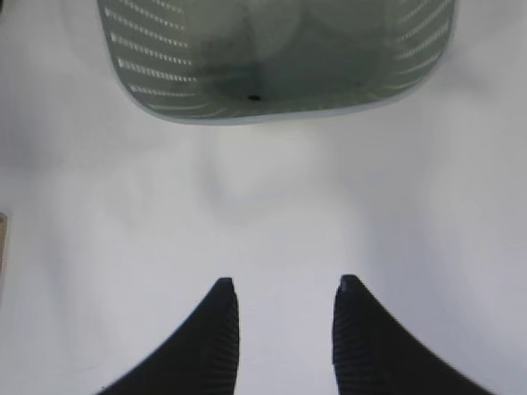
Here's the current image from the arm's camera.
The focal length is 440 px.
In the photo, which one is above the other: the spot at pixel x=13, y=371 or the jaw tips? In the photo, the jaw tips are above the spot at pixel x=13, y=371.
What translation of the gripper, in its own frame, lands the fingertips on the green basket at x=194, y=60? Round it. 0.05 m left, 0.04 m up and 0.18 m forward, gripper frame.
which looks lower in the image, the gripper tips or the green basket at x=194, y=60 In the image, the gripper tips appear lower than the green basket at x=194, y=60.
